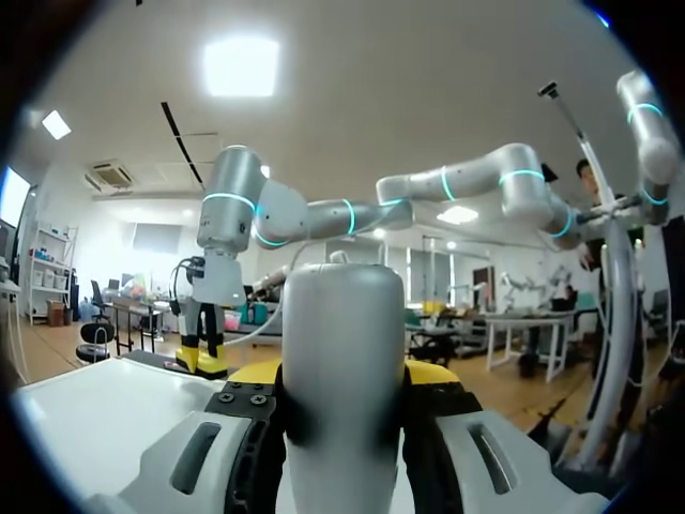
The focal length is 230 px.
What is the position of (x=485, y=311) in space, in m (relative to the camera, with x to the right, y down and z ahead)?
(2.871, 0.961, 4.057)

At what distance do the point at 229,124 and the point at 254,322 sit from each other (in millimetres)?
2013

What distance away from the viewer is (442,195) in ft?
1.809

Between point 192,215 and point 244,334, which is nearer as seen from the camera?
point 244,334

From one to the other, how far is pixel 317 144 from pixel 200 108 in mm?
1395

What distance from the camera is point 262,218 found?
0.391m

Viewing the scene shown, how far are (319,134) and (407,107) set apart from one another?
974 millimetres

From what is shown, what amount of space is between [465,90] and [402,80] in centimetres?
55.9

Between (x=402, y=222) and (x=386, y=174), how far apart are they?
8.285 feet

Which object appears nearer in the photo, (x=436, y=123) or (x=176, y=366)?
(x=176, y=366)

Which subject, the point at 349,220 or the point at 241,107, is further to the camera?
the point at 241,107

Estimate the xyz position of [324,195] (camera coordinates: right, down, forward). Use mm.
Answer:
(-380, -1144, 3594)

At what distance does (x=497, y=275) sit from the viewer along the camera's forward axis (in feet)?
13.333

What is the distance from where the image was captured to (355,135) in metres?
2.166

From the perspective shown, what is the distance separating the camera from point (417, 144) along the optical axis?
86.73 inches

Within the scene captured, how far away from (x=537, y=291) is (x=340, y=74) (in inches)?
149.63

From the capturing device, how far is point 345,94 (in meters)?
1.588

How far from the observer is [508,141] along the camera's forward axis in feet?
5.861

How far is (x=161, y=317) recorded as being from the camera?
367.5cm

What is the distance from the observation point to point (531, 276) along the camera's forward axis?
2.842 metres

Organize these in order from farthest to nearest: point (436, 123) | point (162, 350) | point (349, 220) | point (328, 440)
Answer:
point (162, 350) → point (436, 123) → point (349, 220) → point (328, 440)

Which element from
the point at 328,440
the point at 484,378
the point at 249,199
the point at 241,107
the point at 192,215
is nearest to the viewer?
the point at 328,440

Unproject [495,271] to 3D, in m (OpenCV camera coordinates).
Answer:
(3.212, 0.138, 4.217)
